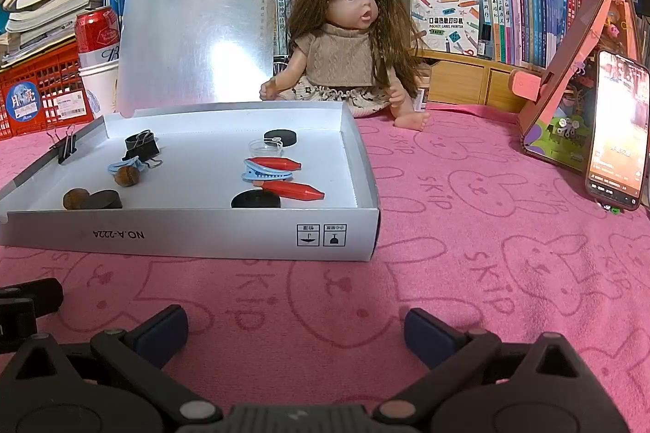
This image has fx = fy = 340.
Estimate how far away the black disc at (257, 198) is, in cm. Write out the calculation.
Physical span ~ 3.3 cm
Opposite edges: (233, 198), (279, 198)
Apparent span = 279 - 233 = 46 px
Depth = focal length * physical span / apparent span = 340 * 3.3 / 46 = 24.4 cm
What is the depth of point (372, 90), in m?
0.413
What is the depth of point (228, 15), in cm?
40.6
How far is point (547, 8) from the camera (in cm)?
39.7
